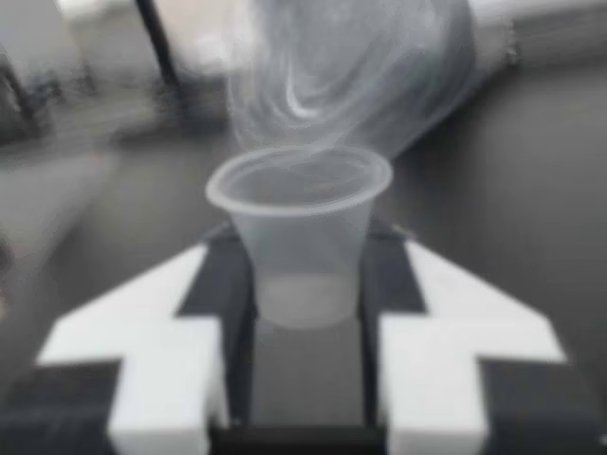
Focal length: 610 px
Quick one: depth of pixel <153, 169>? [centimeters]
59cm
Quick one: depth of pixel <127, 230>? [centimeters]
49cm
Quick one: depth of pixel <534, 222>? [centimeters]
38cm
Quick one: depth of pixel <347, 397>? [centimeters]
29cm
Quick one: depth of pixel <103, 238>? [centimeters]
49cm
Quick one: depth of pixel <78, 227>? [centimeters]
52cm
